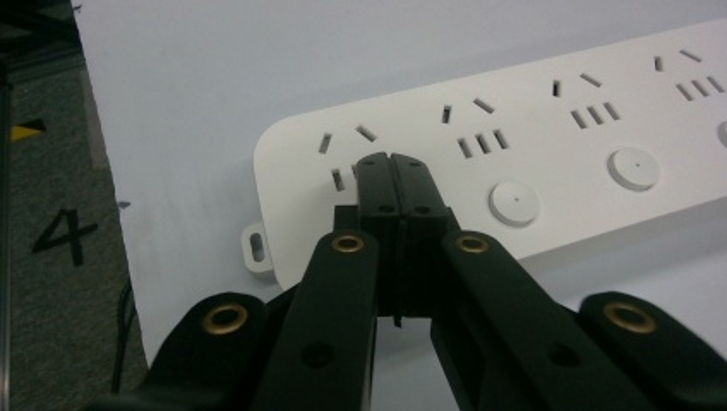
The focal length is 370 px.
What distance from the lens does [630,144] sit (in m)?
0.122

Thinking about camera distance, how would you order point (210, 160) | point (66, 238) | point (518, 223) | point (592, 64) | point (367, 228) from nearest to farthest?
1. point (367, 228)
2. point (518, 223)
3. point (592, 64)
4. point (210, 160)
5. point (66, 238)

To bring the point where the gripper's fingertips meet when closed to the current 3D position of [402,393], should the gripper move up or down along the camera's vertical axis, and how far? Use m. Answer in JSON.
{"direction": "down", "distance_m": 0.060}

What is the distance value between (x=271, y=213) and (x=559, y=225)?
3.40 inches

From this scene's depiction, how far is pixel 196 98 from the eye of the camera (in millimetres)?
174

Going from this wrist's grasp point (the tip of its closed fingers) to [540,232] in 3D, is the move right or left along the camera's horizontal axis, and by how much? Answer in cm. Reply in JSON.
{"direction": "right", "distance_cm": 4.2}

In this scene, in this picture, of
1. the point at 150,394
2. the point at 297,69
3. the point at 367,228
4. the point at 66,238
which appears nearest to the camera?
the point at 150,394

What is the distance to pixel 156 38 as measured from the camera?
19.2 centimetres

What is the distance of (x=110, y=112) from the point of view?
17.1 centimetres

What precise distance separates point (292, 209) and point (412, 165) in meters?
0.038

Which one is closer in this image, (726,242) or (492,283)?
(492,283)

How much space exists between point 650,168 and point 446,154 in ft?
0.210

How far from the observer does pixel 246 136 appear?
0.164 metres

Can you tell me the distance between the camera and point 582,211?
0.368ft

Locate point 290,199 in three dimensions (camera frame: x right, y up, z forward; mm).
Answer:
(-22, 2, 115)

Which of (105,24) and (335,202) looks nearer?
(335,202)

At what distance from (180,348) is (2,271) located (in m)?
1.349

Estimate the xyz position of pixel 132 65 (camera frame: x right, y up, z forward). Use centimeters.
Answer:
(-11.5, 7.0, 18.4)

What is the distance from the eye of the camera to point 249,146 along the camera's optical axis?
0.531ft

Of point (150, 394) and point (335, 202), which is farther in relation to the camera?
point (335, 202)

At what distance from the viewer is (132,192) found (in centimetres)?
15.3

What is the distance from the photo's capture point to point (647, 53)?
0.460ft

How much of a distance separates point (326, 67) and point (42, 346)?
114.5 cm

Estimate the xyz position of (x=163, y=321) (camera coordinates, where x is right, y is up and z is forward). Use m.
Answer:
(-0.071, -0.041, 0.131)

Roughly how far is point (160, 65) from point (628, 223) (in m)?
0.209

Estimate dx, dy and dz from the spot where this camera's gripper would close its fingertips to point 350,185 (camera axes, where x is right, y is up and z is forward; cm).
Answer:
(-1.4, 0.8, 0.5)

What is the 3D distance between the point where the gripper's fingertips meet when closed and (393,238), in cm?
3.0
